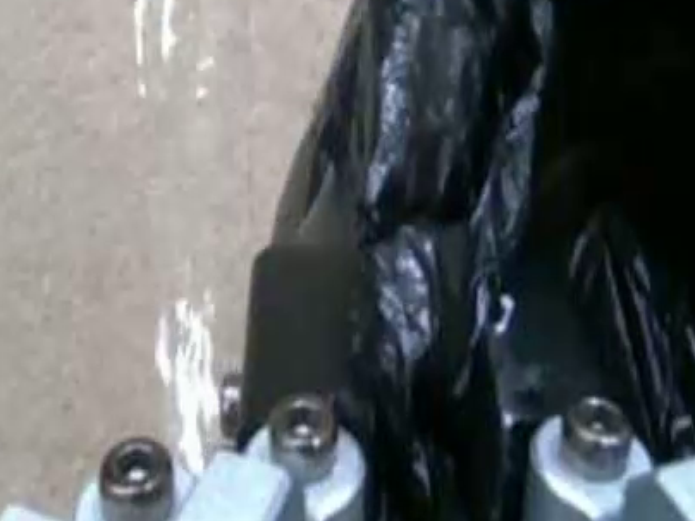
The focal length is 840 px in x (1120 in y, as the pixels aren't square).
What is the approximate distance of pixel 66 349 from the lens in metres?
0.35

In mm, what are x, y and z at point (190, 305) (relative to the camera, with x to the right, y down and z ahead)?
(-69, 15, 372)

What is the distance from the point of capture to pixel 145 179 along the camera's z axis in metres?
0.38

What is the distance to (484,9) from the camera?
0.384 ft

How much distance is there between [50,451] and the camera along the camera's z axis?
34.4 centimetres

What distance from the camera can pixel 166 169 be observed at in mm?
385

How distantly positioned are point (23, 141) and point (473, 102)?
307mm

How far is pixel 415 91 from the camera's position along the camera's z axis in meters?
0.11

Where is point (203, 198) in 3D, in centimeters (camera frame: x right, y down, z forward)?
(-6.5, -2.1, 38.5)

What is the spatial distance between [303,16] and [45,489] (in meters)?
0.21

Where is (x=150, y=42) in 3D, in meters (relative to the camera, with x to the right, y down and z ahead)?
(-0.093, -0.078, 0.398)

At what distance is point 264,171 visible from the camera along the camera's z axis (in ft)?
1.30

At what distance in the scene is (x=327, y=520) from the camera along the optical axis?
3.59 inches

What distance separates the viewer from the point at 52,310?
0.36 meters
